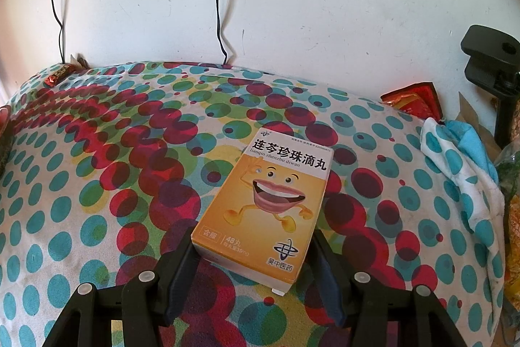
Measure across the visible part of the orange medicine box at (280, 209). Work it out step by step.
True size ≈ 4.9 cm
Opposite edges: (224, 182), (315, 226)
Size in pixels = √((315 - 224)² + (226 - 182)²) = 101 px
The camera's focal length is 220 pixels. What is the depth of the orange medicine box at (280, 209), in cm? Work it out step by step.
Distance from the camera = focal length × true size / size in pixels = 220 × 4.9 / 101 = 10.7 cm
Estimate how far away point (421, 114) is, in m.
0.215
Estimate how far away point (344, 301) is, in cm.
6.3
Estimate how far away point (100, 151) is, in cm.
16.5
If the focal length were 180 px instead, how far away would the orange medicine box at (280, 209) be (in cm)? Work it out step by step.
Distance from the camera = focal length × true size / size in pixels = 180 × 4.9 / 101 = 8.7 cm
